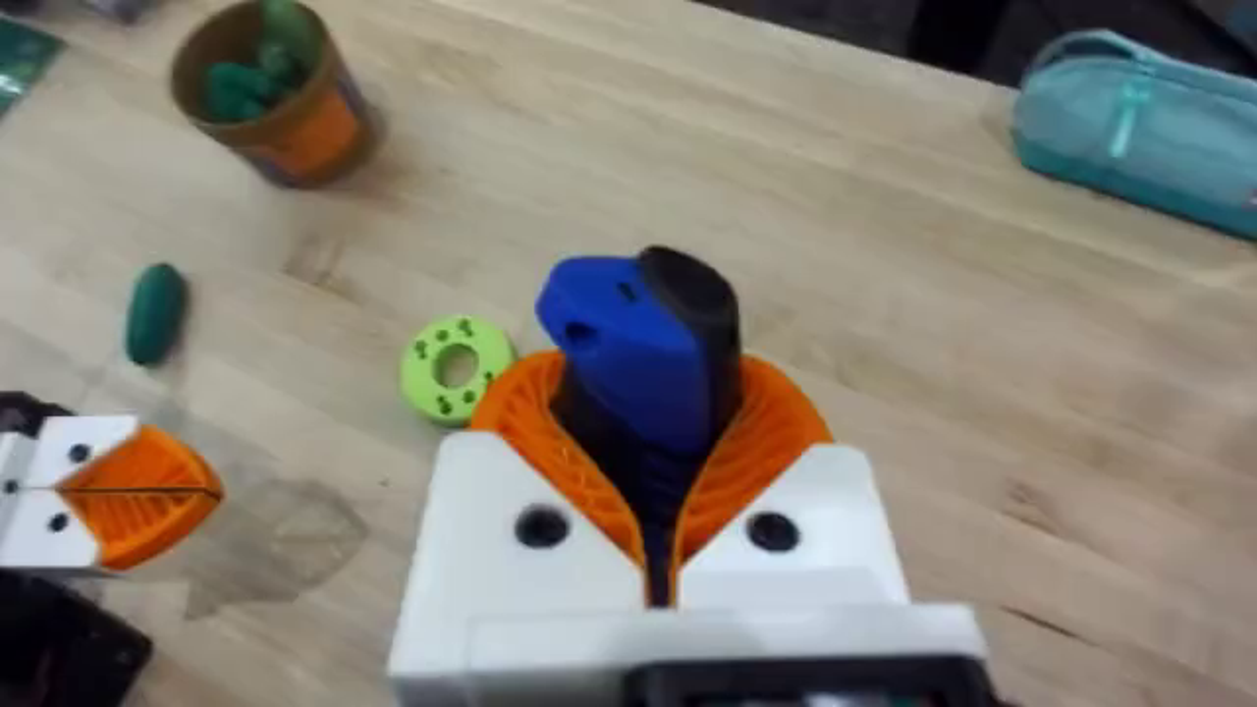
Operator: Could you estimate how far the screwdriver is from the camera?
Robot: around 14.1 centimetres
Operator: What's the physical length of the vegetable?
Robot: around 9.0 centimetres
